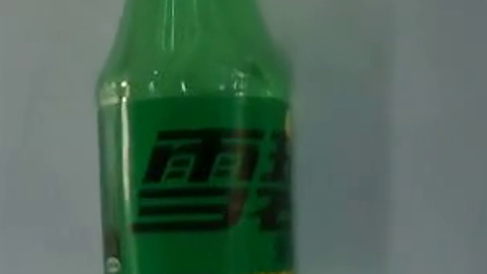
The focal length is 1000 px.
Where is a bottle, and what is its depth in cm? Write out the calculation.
Position in the image: (194, 87)
Edge pixels: (106, 245), (291, 238)
Span in the image = √((291 − 106)² + (245 − 238)²) = 185 px
Real span ≈ 5.6 cm
Depth = focal length × real span ÷ span in the image = 1000 × 5.6 ÷ 185 = 30.3 cm
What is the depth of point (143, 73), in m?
0.294
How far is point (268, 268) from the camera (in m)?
0.293
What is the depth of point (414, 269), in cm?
33.0
